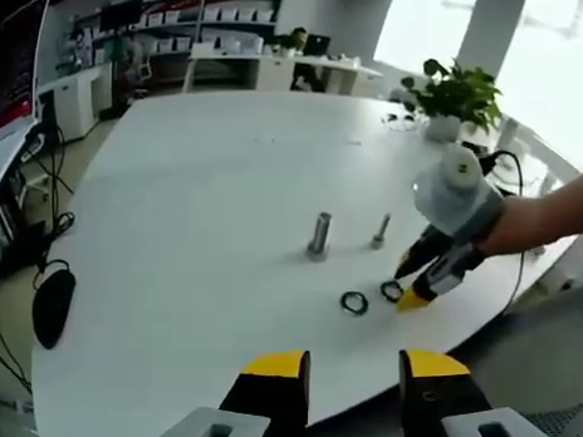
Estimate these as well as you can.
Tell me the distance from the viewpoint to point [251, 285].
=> 12.6 in
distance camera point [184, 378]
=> 8.6 in
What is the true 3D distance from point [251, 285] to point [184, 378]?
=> 5.6 in
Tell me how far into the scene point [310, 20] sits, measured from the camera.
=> 160.0 in
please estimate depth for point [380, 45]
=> 137.4 in
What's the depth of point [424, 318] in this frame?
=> 11.6 in
